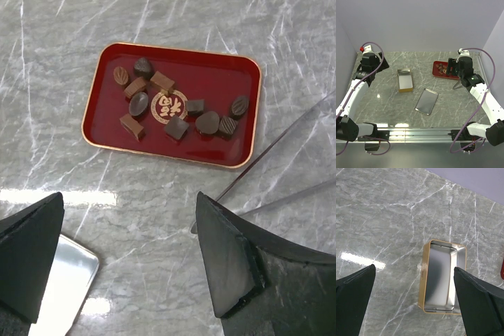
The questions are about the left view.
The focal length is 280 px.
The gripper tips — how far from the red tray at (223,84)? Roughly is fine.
~13 in.
